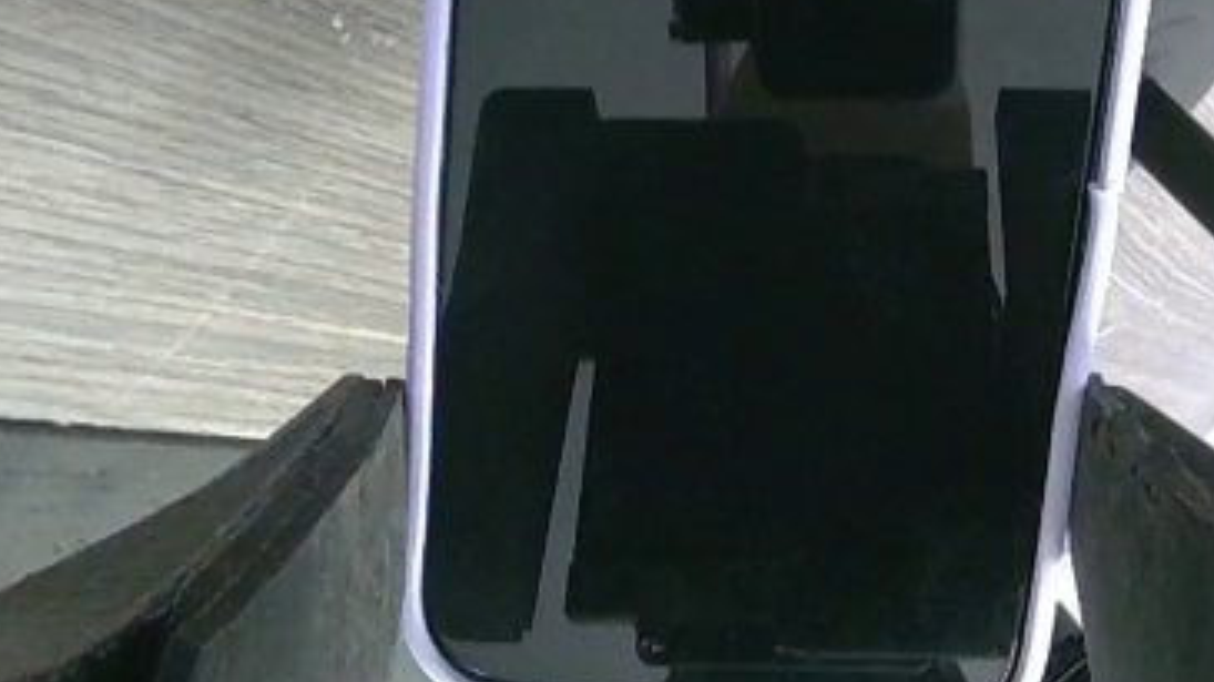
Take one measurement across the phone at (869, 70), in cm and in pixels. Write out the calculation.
True size ≈ 7.4 cm
Edge pixels: (426, 39), (1136, 89)
Apparent size = √((1136 - 426)² + (89 - 39)²) = 712 px
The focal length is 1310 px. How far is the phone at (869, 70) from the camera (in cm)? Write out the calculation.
Depth = focal length × true size / apparent size = 1310 × 7.4 / 712 = 13.6 cm
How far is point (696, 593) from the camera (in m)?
0.15
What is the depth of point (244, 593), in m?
0.09
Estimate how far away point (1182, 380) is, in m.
0.68
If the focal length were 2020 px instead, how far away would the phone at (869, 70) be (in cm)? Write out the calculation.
Depth = focal length × true size / apparent size = 2020 × 7.4 / 712 = 21.0 cm
